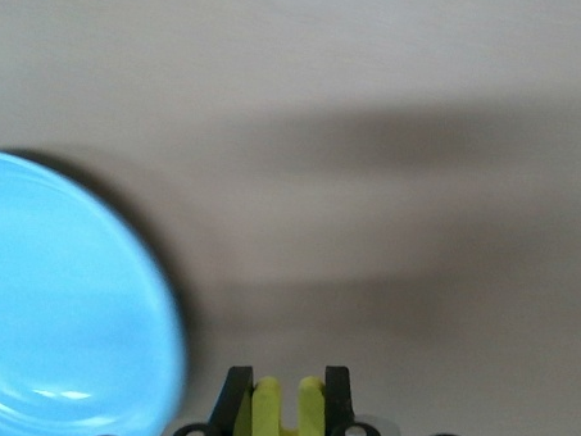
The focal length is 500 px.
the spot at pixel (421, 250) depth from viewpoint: 0.235 m
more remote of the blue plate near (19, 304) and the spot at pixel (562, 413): the blue plate near (19, 304)
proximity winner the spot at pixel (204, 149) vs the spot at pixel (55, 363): the spot at pixel (204, 149)
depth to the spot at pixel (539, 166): 0.212 m
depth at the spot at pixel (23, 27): 0.243 m
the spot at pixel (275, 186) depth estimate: 0.241 m
